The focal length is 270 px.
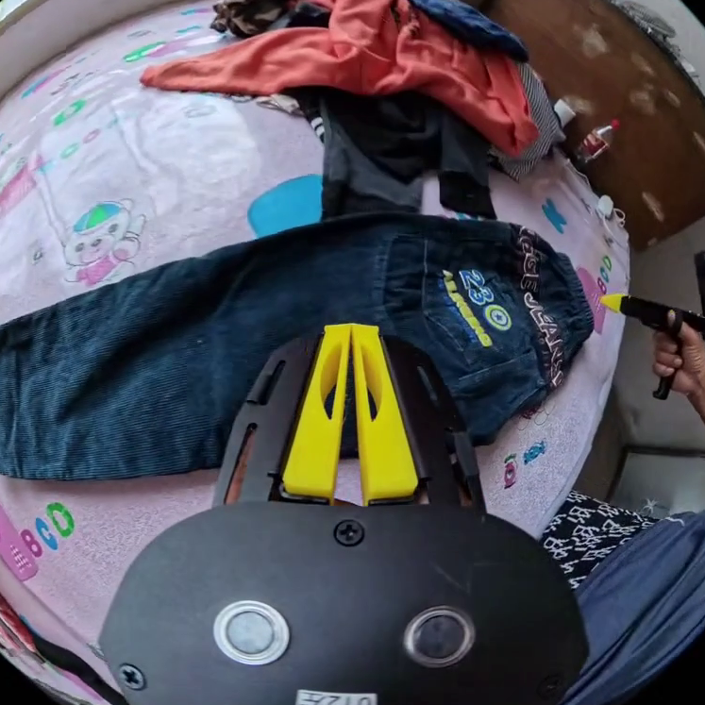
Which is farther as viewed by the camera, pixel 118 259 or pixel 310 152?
pixel 310 152

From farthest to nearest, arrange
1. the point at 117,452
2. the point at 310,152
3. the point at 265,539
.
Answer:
the point at 310,152 → the point at 117,452 → the point at 265,539

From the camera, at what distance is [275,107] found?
35.3 centimetres

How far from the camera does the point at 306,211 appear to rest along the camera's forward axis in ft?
1.09

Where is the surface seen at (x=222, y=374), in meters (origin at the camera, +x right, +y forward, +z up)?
(-0.129, 0.246, -0.023)

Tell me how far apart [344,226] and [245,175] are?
0.18m

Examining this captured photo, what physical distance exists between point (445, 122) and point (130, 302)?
59.0 cm

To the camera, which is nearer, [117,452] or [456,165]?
[117,452]

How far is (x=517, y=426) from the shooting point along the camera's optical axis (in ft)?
1.15

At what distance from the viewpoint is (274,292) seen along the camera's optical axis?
279 millimetres

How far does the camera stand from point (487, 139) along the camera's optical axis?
0.41 meters

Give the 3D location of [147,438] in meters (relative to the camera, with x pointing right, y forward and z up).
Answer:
(-0.197, 0.205, -0.087)

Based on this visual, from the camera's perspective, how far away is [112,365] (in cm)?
20.9

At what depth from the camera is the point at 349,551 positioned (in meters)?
0.05

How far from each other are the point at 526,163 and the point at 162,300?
821 mm

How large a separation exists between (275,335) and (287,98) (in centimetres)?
46.7

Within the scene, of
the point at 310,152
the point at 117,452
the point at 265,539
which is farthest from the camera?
the point at 310,152

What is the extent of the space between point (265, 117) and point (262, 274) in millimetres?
344

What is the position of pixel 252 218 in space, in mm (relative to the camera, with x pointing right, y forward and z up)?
(-132, 309, 176)

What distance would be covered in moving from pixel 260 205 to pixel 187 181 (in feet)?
0.41

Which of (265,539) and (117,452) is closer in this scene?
(265,539)

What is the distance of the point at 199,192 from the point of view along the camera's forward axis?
0.965 ft

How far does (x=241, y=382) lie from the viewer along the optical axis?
248 mm
